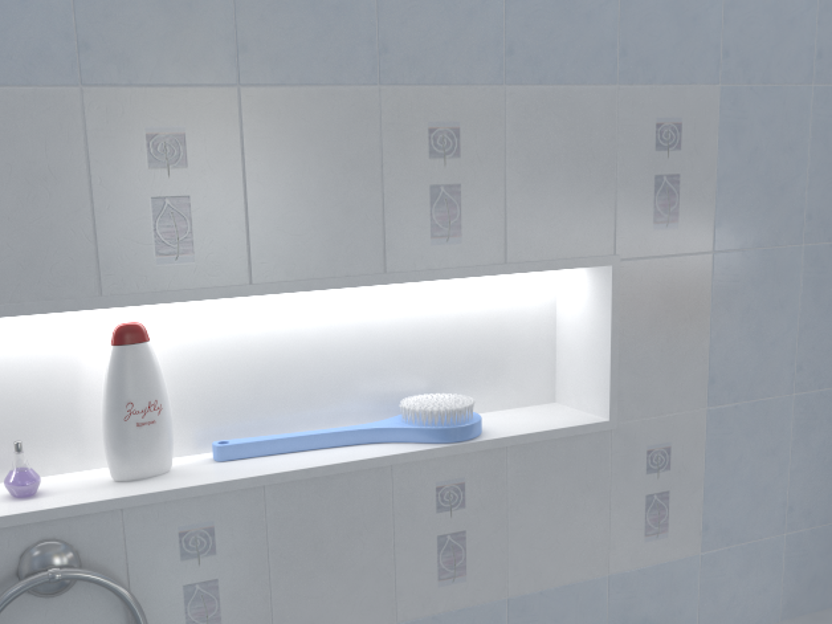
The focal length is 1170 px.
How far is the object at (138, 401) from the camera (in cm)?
205.8
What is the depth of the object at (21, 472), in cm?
198.0
